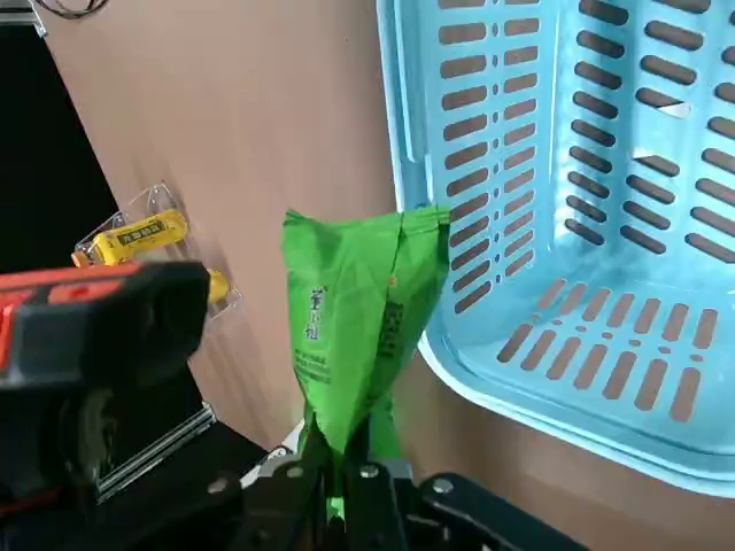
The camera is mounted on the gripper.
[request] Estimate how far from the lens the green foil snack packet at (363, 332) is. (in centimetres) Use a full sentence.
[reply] The green foil snack packet at (363, 332) sits 12.7 centimetres from the camera.
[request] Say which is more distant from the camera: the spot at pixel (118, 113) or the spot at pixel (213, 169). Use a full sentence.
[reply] Of the spot at pixel (118, 113) and the spot at pixel (213, 169), the one with the larger depth is the spot at pixel (118, 113).
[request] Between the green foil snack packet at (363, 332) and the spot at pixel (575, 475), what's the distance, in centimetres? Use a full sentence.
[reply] Measured point to point, the green foil snack packet at (363, 332) and the spot at pixel (575, 475) are 52.7 centimetres apart.
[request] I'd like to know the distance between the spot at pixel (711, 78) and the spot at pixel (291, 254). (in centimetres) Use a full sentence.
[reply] The distance of the spot at pixel (711, 78) from the spot at pixel (291, 254) is about 32.9 centimetres.
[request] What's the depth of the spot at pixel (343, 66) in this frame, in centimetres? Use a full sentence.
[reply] The range from the camera to the spot at pixel (343, 66) is 50.6 centimetres.
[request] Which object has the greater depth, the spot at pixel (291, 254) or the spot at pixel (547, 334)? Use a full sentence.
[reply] Depth comparison of the spot at pixel (291, 254) and the spot at pixel (547, 334): the farther is the spot at pixel (547, 334).
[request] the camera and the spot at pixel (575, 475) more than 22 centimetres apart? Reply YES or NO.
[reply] YES
